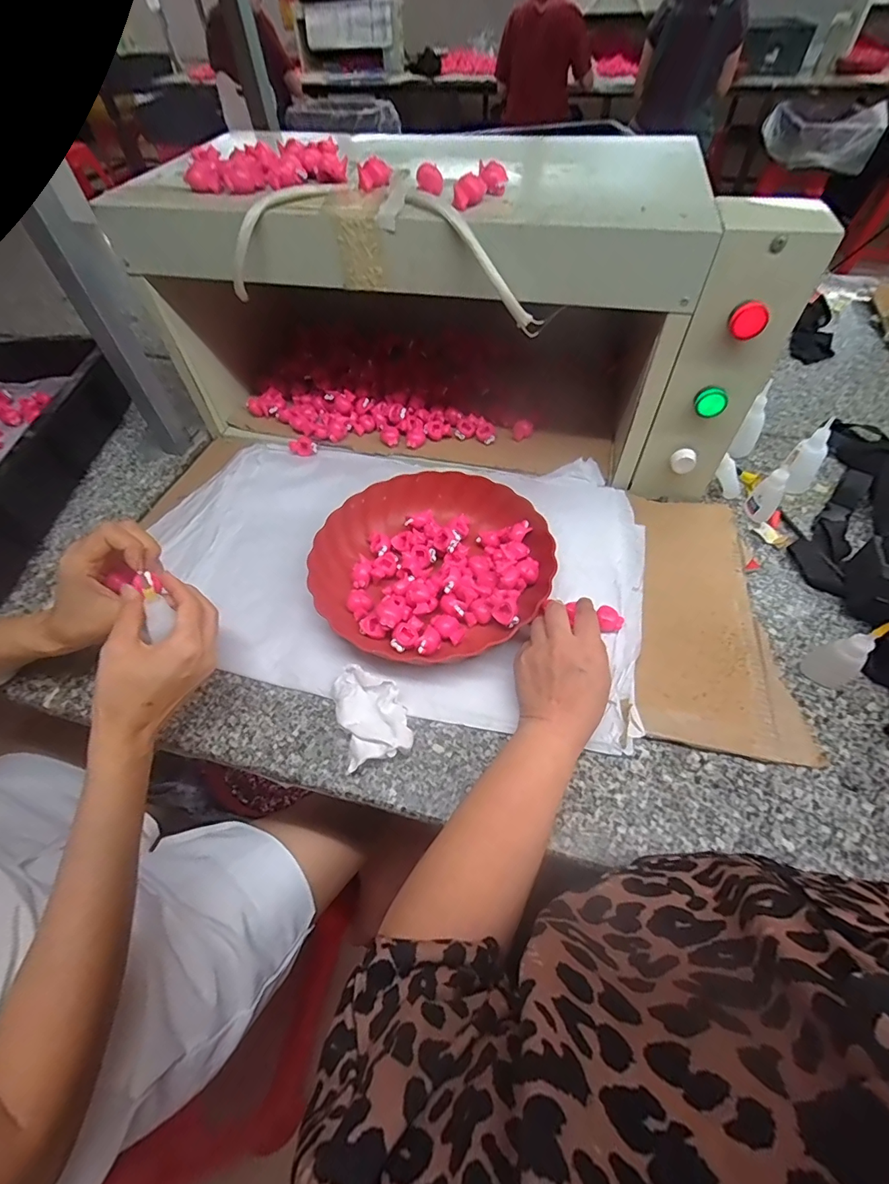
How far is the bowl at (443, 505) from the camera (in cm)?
49.3
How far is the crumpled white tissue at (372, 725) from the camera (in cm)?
40.9
